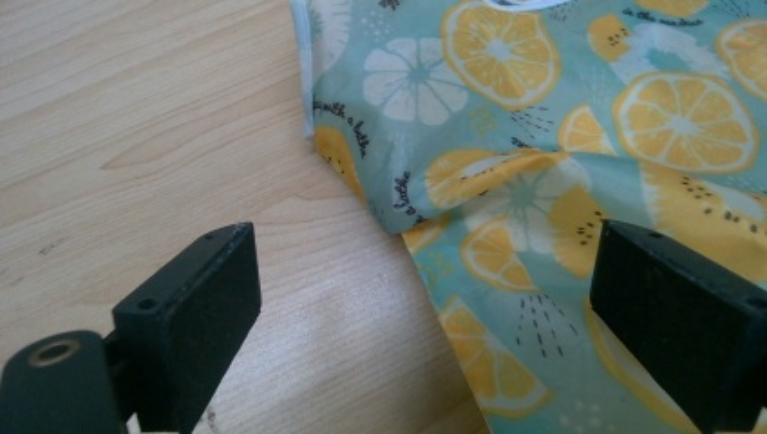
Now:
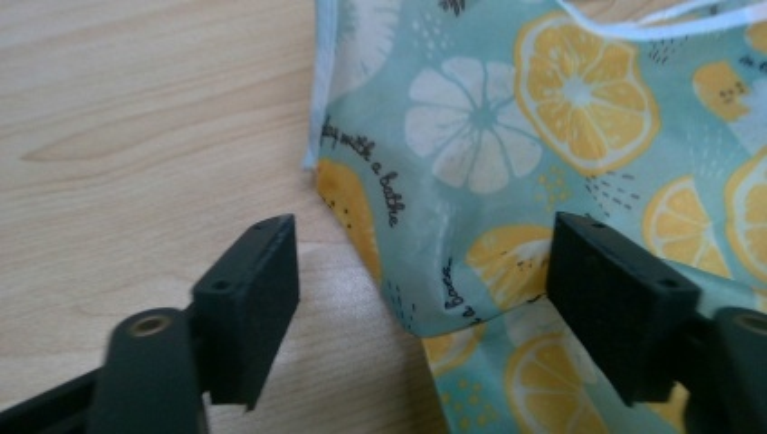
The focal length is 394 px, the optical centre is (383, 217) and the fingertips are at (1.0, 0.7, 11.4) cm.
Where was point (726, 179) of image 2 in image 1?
[611, 103]
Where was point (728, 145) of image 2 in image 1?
[609, 80]
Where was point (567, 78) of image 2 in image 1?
[488, 41]
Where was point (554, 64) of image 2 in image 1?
[475, 32]
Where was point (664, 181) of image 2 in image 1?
[569, 109]
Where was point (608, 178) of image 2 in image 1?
[529, 111]
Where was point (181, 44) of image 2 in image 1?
[200, 69]
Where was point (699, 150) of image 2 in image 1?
[590, 86]
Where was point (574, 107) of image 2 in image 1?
[498, 61]
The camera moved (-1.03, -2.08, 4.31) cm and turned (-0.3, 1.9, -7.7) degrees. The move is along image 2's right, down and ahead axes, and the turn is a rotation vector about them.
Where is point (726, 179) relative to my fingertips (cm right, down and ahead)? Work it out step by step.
Same point in image 1: (611, 103)
Lens distortion: small
With the camera's turn undone = (611, 103) rotated by (0.3, -1.9, 7.7) degrees = (607, 133)
Disparity in x = 607 - 726 = -119 px
Pixels from centre = 607 - 383 = 224 px
Depth = (focal length * move right - pixels from centre * move ahead) / disparity = (394 * (-1.03) - 224 * 4.31) / (-119) = (-405.82 - 965.44) / (-119) = -1371.26 / (-119) = 11.5 cm
Right of the camera = (x - centre x) * depth / focal length = (726 - 383) * 11.5 / 394 = 10.0 cm
Down from the camera = (y - centre y) * depth / focal length = (179 - 217) * 11.5 / 394 = -1.1 cm
From the fingertips = (right, down, depth) - fingertips = (10.0, -1.1, 11.5) - (1.0, 0.7, 11.4) = (9.0, -1.8, 0.1) cm
Would closing now pinch that exact spot? no
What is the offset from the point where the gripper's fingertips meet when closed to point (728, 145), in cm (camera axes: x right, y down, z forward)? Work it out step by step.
Same point in image 1: (609, 80)
Lens distortion: small
With the camera's turn undone = (609, 80) rotated by (0.3, -1.9, 7.7) degrees = (608, 110)
Disparity in x = 608 - 728 = -120 px
Pixels from centre = 608 - 383 = 225 px
Depth = (focal length * move right - pixels from centre * move ahead) / disparity = (394 * (-1.03) - 225 * 4.31) / (-120) = (-405.82 - 969.75) / (-120) = -1375.57 / (-120) = 11.5 cm
Right of the camera = (x - centre x) * depth / focal length = (728 - 383) * 11.5 / 394 = 10.1 cm
Down from the camera = (y - centre y) * depth / focal length = (145 - 217) * 11.5 / 394 = -2.1 cm
From the fingertips = (right, down, depth) - fingertips = (10.1, -2.1, 11.5) - (1.0, 0.7, 11.4) = (9.1, -2.8, 0.1) cm
Would closing now pinch that exact spot? no
